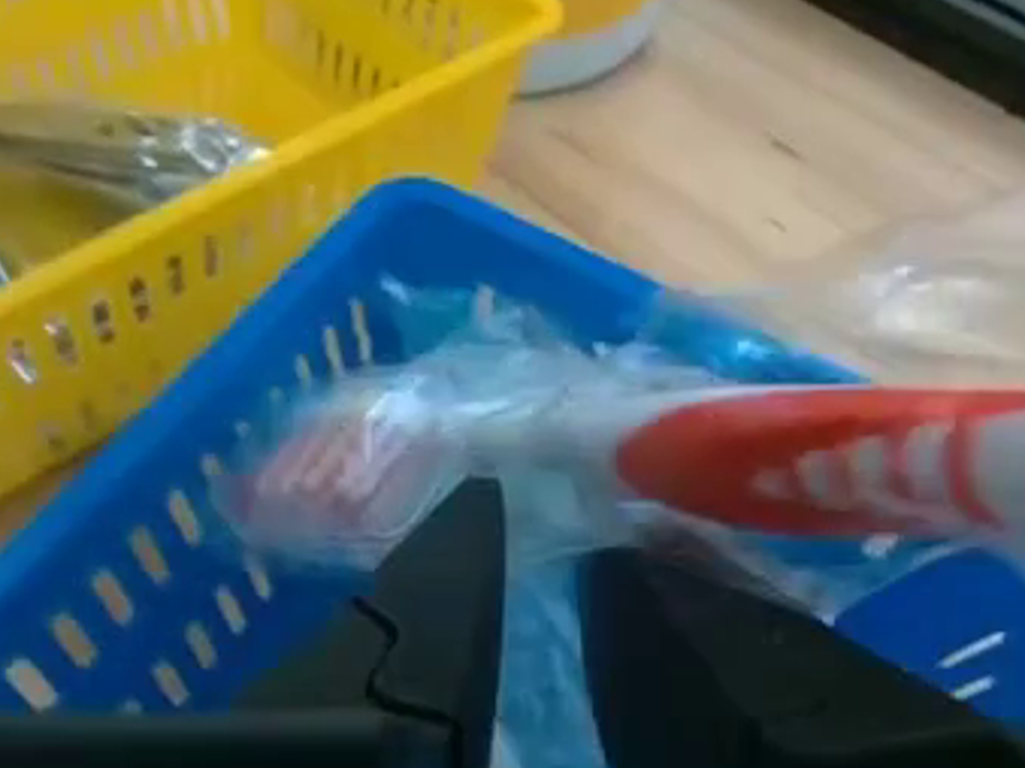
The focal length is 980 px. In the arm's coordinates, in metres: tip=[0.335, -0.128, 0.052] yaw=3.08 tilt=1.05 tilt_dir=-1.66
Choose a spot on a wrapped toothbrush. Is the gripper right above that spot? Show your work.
Wrapped toothbrush: pixel (926, 452)
Going straight down, the gripper lands at: (559, 514)
Gap right in the image: about 0.021 m
Gap up in the image: about -0.017 m, ignoring height (the point only appears above the landing spot because of the viewpoint)
Image right, in the arm's axes = (cos(yaw), sin(yaw)) = (cos(3.08), sin(3.08)) = (-0.998, 0.062)
Image up, in the arm's axes = (-sin(yaw), cos(yaw)) = (-0.062, -0.998)
Move = gap right * image right + gap up * image up = 0.021 * (-0.998, 0.062) + (-0.017) * (-0.062, -0.998) = (-0.020, 0.018) m
Goal = tip + move = (0.335, -0.128) + (-0.020, 0.018) = (0.315, -0.110) m
Distance to move = sqrt((-0.020)^2 + 0.018^2) = 0.027 m
Lined up (within 0.02 m)? 0.027 >= 0.02, so no
